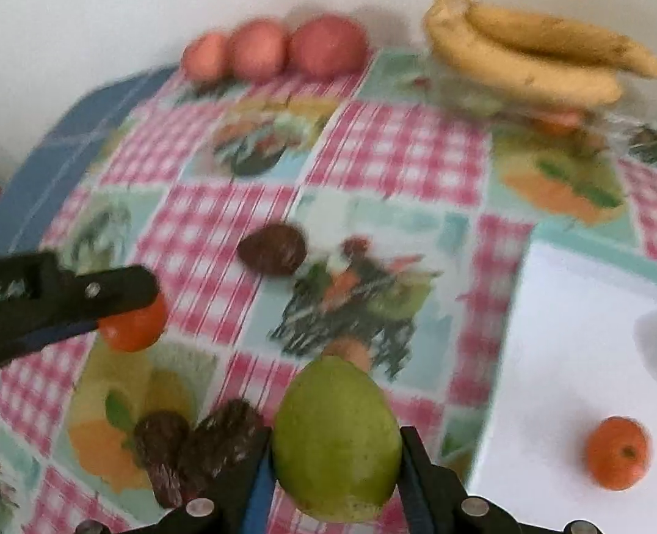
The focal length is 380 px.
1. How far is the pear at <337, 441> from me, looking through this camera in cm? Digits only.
9.0
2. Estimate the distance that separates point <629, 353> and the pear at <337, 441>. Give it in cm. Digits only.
18.5
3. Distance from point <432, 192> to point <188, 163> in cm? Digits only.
21.4
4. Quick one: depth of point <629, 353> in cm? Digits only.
16.0
